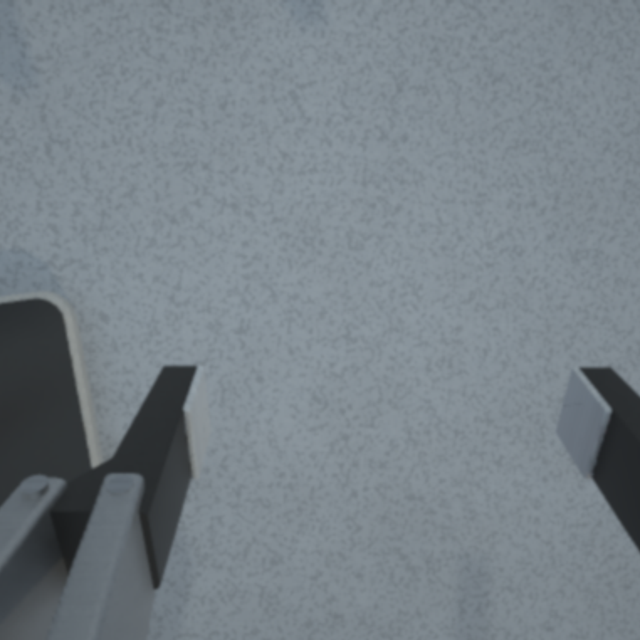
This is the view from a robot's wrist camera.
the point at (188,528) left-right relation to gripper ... left
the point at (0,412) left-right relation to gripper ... left
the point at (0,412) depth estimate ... 7.1 inches
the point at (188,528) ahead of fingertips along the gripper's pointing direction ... 1.0 inches
